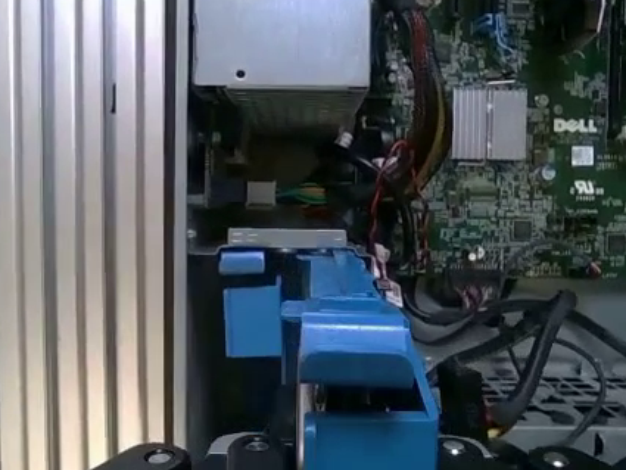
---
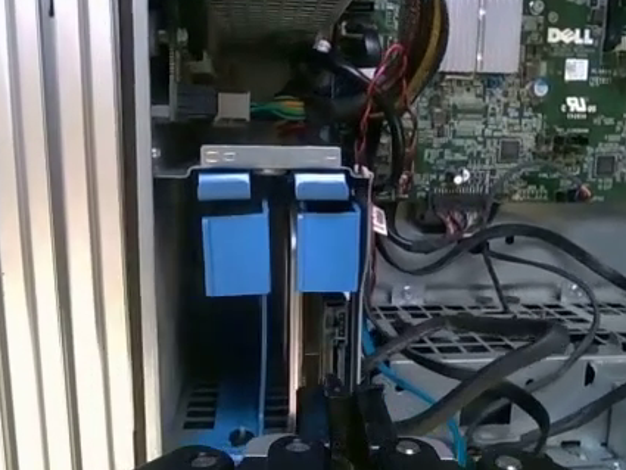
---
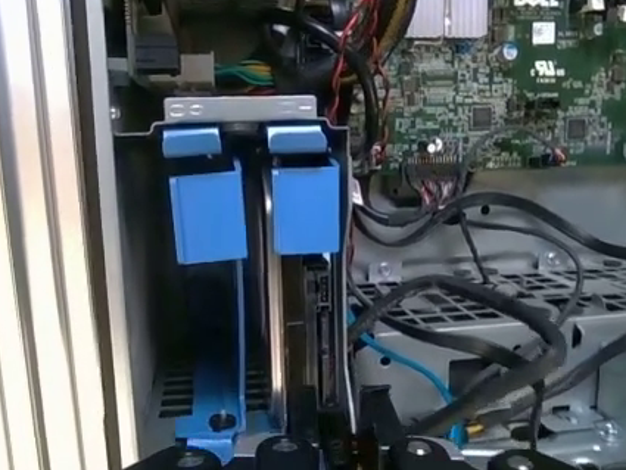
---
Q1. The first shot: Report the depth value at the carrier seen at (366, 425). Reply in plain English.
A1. The camera sees the carrier seen at (366, 425) at a depth of 0.104 m.

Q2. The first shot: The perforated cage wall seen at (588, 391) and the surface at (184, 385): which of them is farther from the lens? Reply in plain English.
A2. Measured from the camera, the farther of the perforated cage wall seen at (588, 391) and the surface at (184, 385) is the perforated cage wall seen at (588, 391).

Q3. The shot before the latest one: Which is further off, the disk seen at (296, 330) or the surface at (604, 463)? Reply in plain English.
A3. As for the disk seen at (296, 330) and the surface at (604, 463), the farther away is the surface at (604, 463).

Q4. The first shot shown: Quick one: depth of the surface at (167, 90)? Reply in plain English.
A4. Relative to the camera, the surface at (167, 90) sits at a depth of 0.373 m.

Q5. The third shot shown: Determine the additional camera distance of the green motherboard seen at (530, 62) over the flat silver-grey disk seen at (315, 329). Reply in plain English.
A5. The depth gap between the flat silver-grey disk seen at (315, 329) and the farther green motherboard seen at (530, 62) is 0.138 m.

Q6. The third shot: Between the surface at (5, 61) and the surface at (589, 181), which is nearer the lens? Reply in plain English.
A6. Between the surface at (589, 181) and the surface at (5, 61), the lens is nearest to the surface at (5, 61).

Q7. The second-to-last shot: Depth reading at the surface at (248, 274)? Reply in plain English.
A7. Looking through the camera, the surface at (248, 274) is about 0.187 m away.

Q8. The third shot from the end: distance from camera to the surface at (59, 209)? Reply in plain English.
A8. The camera sees the surface at (59, 209) at a depth of 0.364 m.

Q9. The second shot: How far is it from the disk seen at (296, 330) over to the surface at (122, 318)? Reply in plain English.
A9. Going straight from the disk seen at (296, 330) to the surface at (122, 318) covers 0.177 m.

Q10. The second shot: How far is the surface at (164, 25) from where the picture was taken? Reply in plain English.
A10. In camera coordinates, the surface at (164, 25) has a depth of 0.187 m.

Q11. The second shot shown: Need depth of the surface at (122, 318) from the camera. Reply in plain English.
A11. From where the picture was taken, the surface at (122, 318) is about 0.339 m away.

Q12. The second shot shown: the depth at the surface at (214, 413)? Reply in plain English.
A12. Relative to the camera, the surface at (214, 413) sits at a depth of 0.252 m.

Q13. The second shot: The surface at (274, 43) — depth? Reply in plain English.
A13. Along the camera's viewing axis, the surface at (274, 43) is 0.288 m out.

